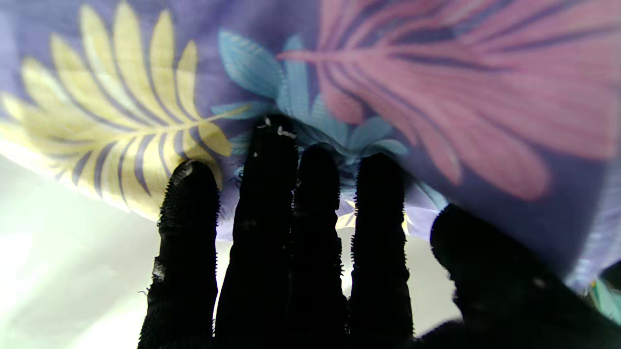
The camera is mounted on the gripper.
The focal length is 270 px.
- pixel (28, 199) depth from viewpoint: 0.49 m.
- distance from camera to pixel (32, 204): 0.49 m.
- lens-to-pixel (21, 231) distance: 0.48 m.
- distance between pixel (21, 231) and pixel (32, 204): 0.05 m.
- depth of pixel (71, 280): 0.51 m.
